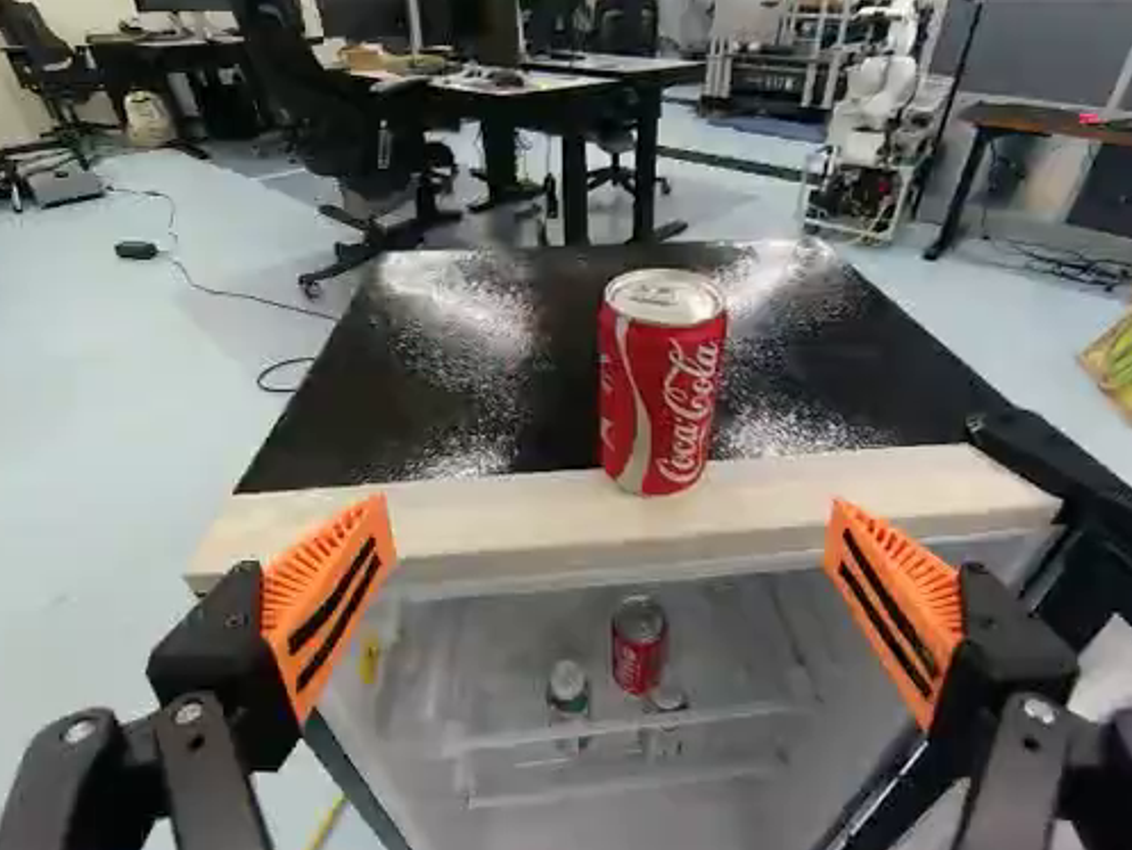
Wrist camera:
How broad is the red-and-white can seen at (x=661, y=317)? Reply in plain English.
A grasp on the red-and-white can seen at (x=661, y=317) requires a jaw opening of about 2.2 inches.
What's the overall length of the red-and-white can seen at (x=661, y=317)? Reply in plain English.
From one end to the other, the red-and-white can seen at (x=661, y=317) is roughly 4.4 inches.
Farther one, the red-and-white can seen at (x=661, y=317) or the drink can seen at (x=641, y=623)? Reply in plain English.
Measured from the camera, the farther of the red-and-white can seen at (x=661, y=317) and the drink can seen at (x=641, y=623) is the drink can.
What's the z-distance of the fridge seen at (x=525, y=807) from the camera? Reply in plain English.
The distance from the camera to the fridge seen at (x=525, y=807) comes out to 25.9 inches.
